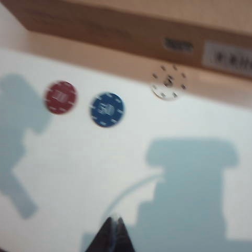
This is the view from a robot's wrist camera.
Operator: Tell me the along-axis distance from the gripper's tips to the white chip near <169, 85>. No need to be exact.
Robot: about 177mm
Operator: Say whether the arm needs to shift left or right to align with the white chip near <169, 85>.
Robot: right
